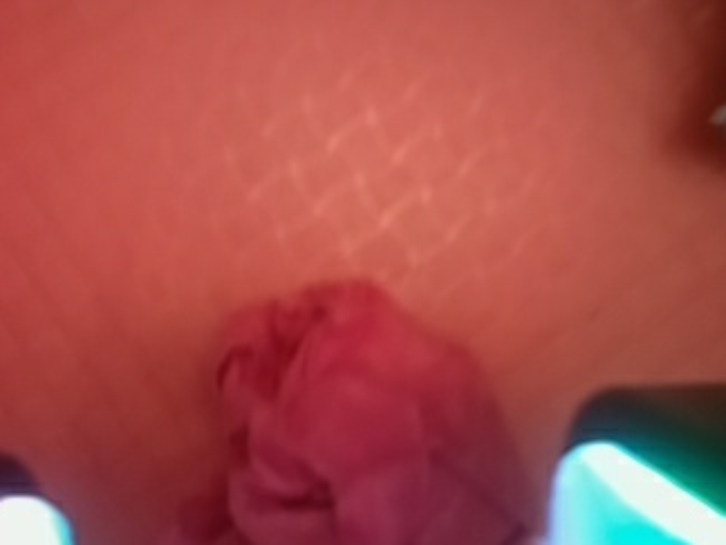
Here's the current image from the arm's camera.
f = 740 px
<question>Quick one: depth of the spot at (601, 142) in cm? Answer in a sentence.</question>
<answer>It's 13.2 cm away.</answer>
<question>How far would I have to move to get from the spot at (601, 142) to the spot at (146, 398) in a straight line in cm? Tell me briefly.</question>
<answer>Straight line: 9.2 cm.</answer>
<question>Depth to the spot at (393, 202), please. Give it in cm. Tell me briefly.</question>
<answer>Roughly 13.0 cm.</answer>
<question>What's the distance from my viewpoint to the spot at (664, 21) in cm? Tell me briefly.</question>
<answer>Depth: 13.3 cm.</answer>
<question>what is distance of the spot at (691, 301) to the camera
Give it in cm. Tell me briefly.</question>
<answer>About 13.3 cm.</answer>
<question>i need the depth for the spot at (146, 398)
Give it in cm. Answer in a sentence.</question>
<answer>Its depth is about 12.7 cm.</answer>
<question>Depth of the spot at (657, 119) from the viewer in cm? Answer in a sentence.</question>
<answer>The depth is 13.3 cm.</answer>
